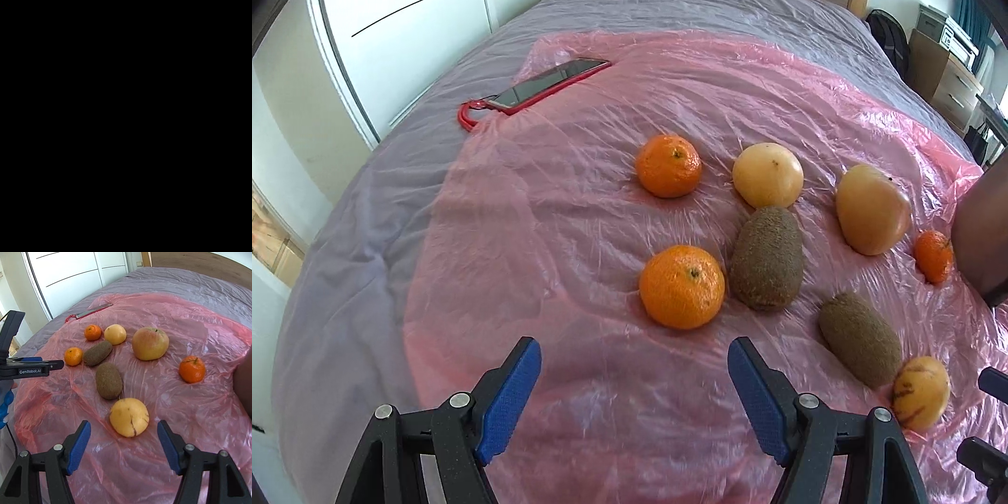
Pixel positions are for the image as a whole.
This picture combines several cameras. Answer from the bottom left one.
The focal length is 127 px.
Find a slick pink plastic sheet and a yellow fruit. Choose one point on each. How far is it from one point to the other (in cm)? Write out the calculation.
Slick pink plastic sheet: pixel (199, 426), depth ≈ 14.2 cm
Yellow fruit: pixel (129, 417), depth ≈ 15.0 cm
Offset in the image plane ≈ 9.6 cm
Depth offset = 15.0 − 14.2 = 0.8 cm
Straight-line distance = √(offset in the image plane² + depth offset²) = √(9.6² + 0.8²) = 9.6 cm
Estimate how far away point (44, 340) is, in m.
0.376
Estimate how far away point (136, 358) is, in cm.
24.0
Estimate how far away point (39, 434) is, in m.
0.164
